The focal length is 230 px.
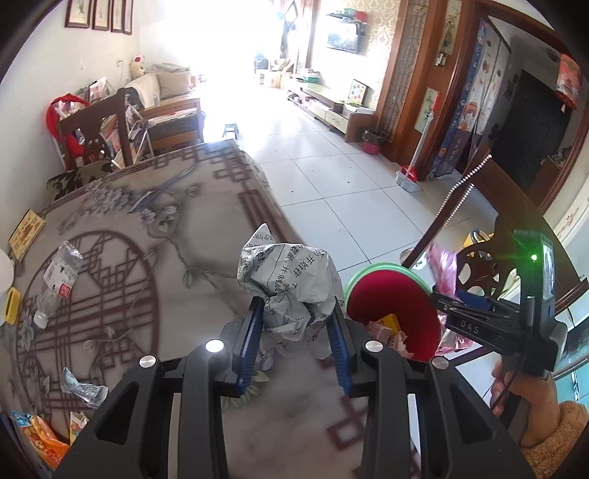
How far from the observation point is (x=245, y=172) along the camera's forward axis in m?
0.48

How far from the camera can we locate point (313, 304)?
0.355 ft

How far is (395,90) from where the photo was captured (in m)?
1.73

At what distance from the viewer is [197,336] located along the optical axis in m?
0.26

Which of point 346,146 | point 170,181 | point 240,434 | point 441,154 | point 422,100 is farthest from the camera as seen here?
point 346,146

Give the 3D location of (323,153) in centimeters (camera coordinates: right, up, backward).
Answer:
(28.3, 93.2, -208.1)

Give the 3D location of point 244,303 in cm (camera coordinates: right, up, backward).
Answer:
(-6.7, -7.5, -29.5)

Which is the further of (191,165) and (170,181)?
(191,165)

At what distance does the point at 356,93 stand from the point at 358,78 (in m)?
0.22

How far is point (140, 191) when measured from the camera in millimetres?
423

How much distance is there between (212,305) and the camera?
11.31 inches

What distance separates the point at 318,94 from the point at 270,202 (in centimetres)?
284.4

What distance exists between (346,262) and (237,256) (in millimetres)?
1010

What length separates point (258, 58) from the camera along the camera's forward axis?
134.22 inches

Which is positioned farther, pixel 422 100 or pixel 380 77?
pixel 380 77

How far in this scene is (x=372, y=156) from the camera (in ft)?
7.12

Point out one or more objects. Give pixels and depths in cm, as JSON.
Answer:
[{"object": "crumpled printed paper ball", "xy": [285, 284], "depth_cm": 10.6}]

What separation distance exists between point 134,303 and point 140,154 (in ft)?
5.01
